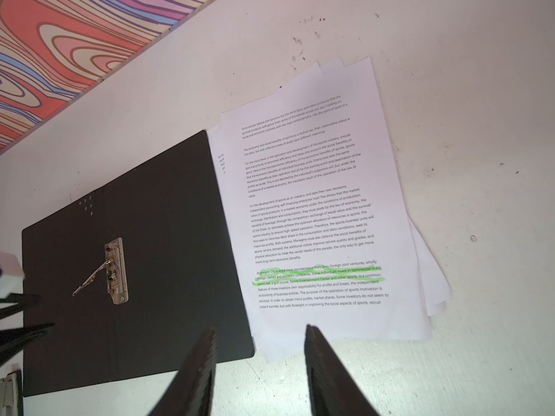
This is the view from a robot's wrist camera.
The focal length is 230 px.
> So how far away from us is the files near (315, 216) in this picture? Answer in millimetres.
291
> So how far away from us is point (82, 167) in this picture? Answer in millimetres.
438
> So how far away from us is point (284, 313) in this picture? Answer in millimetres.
284
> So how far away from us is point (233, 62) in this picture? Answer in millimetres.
363
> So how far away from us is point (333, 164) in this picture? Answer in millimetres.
294
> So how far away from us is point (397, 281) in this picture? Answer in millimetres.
253
